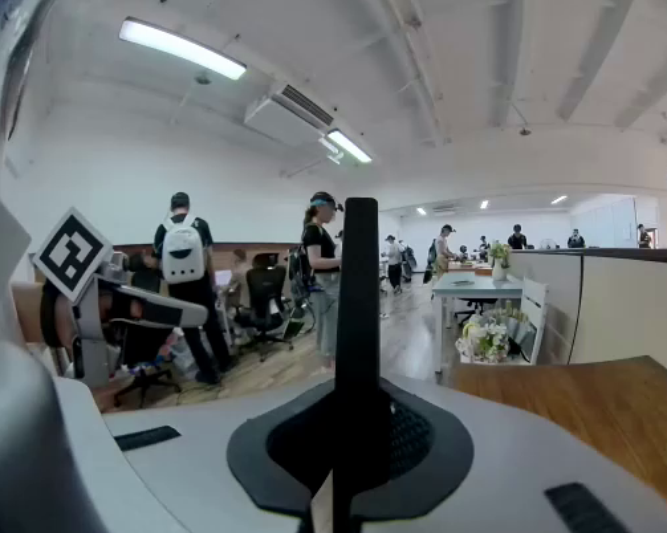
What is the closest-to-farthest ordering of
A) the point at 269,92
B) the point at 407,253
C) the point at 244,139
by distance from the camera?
the point at 269,92 < the point at 244,139 < the point at 407,253

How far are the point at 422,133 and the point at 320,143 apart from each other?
76.23 inches

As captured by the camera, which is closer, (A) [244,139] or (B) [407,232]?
(A) [244,139]

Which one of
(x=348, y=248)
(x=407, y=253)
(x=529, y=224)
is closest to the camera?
(x=348, y=248)

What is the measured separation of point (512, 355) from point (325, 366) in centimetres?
150.2

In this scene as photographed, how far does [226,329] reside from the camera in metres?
2.386

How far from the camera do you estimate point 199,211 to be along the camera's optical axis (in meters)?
2.448

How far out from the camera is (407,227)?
5627 mm

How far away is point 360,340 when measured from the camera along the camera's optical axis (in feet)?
0.278

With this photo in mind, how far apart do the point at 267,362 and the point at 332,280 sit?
1322 millimetres

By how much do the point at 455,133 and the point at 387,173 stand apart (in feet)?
5.538

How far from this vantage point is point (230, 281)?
2.212 meters

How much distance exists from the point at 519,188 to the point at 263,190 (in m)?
4.800

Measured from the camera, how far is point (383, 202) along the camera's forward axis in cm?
451.3

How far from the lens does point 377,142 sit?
3.544 metres

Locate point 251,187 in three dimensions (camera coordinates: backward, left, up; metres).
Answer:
(-3.063, 1.345, 1.271)

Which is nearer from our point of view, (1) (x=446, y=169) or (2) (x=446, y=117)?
(2) (x=446, y=117)

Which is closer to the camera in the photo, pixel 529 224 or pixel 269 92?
pixel 269 92

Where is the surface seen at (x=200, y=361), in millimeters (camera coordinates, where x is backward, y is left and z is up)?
(-1597, 1242, -857)

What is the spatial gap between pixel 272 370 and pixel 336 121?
131.90 inches

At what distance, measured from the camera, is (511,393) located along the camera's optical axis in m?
0.269

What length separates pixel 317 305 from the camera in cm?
150.2

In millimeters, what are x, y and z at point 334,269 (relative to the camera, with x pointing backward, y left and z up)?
(-1440, -9, -24)
